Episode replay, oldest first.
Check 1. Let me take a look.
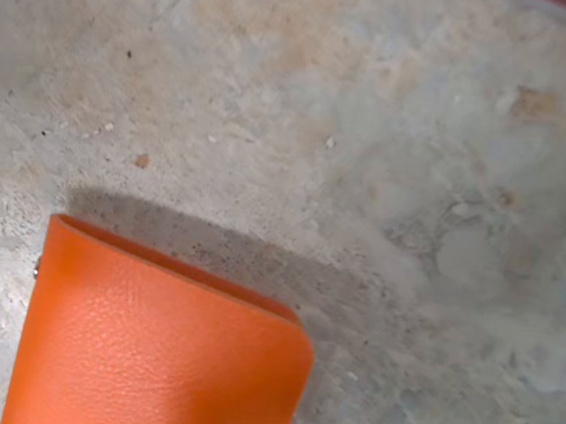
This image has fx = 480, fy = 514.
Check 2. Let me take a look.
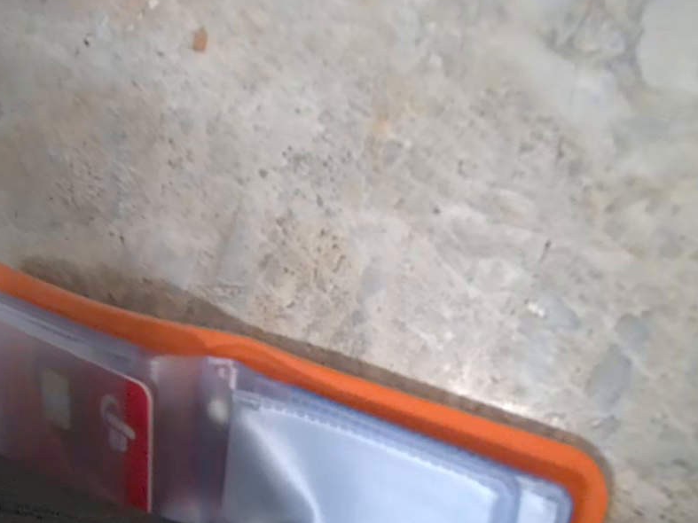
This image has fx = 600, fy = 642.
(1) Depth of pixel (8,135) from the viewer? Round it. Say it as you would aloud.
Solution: six inches
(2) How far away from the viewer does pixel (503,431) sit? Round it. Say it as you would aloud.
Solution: four inches
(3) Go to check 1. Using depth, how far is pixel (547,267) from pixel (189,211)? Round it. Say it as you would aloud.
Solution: three inches
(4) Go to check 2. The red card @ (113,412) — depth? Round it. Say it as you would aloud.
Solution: five inches
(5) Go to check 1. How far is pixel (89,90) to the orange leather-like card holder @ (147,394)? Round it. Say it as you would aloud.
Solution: three inches
